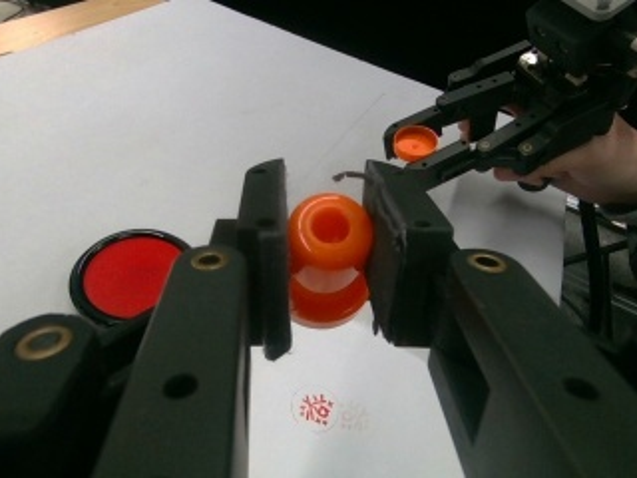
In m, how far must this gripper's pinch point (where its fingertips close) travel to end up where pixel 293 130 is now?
0.288

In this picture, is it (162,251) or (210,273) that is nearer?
(210,273)

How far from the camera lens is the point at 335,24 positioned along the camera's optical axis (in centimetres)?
62.9

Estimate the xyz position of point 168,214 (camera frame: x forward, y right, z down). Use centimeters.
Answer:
(28.0, -9.9, -1.6)

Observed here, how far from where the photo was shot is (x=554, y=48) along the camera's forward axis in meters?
0.245

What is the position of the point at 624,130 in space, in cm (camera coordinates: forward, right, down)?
(28.2, 19.2, -6.9)

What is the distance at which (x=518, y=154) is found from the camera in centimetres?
25.2

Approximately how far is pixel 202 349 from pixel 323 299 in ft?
0.162

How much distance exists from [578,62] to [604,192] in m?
0.109

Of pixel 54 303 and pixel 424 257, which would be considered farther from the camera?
pixel 54 303

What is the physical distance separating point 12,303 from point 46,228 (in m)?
0.055

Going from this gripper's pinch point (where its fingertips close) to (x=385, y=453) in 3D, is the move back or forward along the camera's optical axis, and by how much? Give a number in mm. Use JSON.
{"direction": "forward", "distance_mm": 97}

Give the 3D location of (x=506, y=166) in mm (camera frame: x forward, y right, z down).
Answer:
(259, 110, -43)

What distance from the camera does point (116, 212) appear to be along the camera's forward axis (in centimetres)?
27.2

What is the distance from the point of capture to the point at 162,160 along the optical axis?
1.037 feet

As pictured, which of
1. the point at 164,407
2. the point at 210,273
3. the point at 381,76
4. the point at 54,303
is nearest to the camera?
the point at 164,407

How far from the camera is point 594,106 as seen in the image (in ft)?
0.816

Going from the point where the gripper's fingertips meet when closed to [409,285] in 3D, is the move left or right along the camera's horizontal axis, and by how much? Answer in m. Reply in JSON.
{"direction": "right", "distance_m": 0.018}

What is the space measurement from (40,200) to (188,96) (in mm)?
169

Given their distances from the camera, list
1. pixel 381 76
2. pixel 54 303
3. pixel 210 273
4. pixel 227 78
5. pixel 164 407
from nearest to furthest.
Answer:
pixel 164 407
pixel 210 273
pixel 54 303
pixel 227 78
pixel 381 76

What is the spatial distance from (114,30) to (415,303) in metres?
0.486

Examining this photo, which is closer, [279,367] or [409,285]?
[409,285]

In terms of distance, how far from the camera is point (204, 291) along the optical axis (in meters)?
0.064

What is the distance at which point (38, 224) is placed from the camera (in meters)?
0.251

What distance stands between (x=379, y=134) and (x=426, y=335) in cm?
34.2

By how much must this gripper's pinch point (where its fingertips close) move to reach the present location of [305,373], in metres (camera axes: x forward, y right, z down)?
(0.116, -0.006, 0.074)

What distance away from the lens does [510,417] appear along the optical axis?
54 mm
